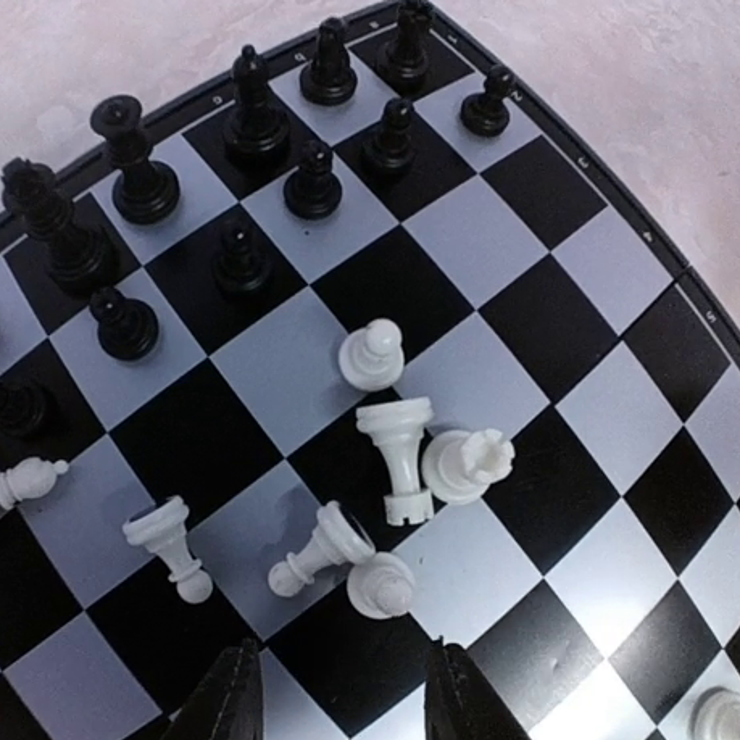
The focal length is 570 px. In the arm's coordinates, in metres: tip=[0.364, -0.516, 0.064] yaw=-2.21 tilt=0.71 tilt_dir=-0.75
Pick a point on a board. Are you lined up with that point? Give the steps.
Board: pixel (615, 584)
Where the gripper would land if lowered straight down: (329, 638)
Error right in the image ≈ 0.077 m
Error up in the image ≈ 0.007 m
Image right, in the arm's axes = (cos(yaw), sin(yaw)) = (cos(-2.21), sin(-2.21)) = (-0.597, -0.803)
Image up, in the arm's axes = (-sin(yaw), cos(yaw)) = (0.803, -0.597)
Move = error right × image right + error up × image up = 0.077 × (-0.597, -0.803) + 0.007 × (0.803, -0.597) = (-0.040, -0.066) m
Goal = tip + move = (0.364, -0.516) + (-0.040, -0.066) = (0.324, -0.582) m
Length of the move = √((-0.040)² + (-0.066)²) = 0.077 m
Lined up (within 0.02 m)? 0.077 ≥ 0.02, so no
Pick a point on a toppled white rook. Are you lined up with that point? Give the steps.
Toppled white rook: pixel (395, 423)
Where the gripper would land if lowered straight down: (329, 638)
Error right in the image ≈ 0.014 m
Error up in the image ≈ 0.049 m
Image right, in the arm's axes = (cos(yaw), sin(yaw)) = (cos(-2.21), sin(-2.21)) = (-0.597, -0.803)
Image up, in the arm's axes = (-sin(yaw), cos(yaw)) = (0.803, -0.597)
Move = error right × image right + error up × image up = 0.014 × (-0.597, -0.803) + 0.049 × (0.803, -0.597) = (0.031, -0.040) m
Goal = tip + move = (0.364, -0.516) + (0.031, -0.040) = (0.395, -0.556) m
Length of the move = √(0.031² + (-0.040)²) = 0.051 m
Lined up (within 0.02 m)? 0.051 ≥ 0.02, so no
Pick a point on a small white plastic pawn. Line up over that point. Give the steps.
Small white plastic pawn: pixel (336, 544)
Where the gripper would land if lowered straight down: (329, 638)
Error right in the image ≈ 0.001 m
Error up in the image ≈ 0.023 m
Image right, in the arm's axes = (cos(yaw), sin(yaw)) = (cos(-2.21), sin(-2.21)) = (-0.597, -0.803)
Image up, in the arm's axes = (-sin(yaw), cos(yaw)) = (0.803, -0.597)
Move = error right × image right + error up × image up = 0.001 × (-0.597, -0.803) + 0.023 × (0.803, -0.597) = (0.018, -0.015) m
Goal = tip + move = (0.364, -0.516) + (0.018, -0.015) = (0.382, -0.531) m
Length of the move = √(0.018² + (-0.015)²) = 0.023 m
Lined up already (within 0.02 m)? 0.023 ≥ 0.02, so no
